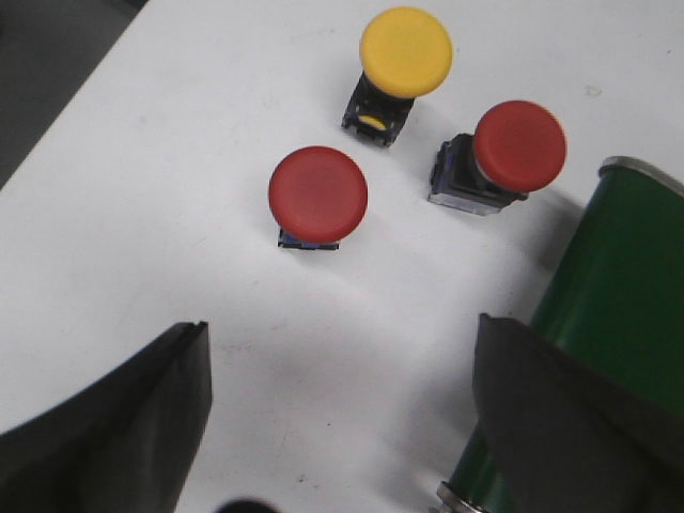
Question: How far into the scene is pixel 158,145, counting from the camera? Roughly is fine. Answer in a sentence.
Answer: Measured from the camera, pixel 158,145 is 0.27 meters away.

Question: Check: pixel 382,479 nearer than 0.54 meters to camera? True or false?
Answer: True.

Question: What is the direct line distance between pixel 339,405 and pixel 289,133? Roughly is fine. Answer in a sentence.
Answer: The Euclidean distance from pixel 339,405 to pixel 289,133 measures 0.14 meters.

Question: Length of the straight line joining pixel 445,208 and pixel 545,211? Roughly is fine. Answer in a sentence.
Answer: Measured in 3D, the distance from pixel 445,208 to pixel 545,211 is 0.06 meters.

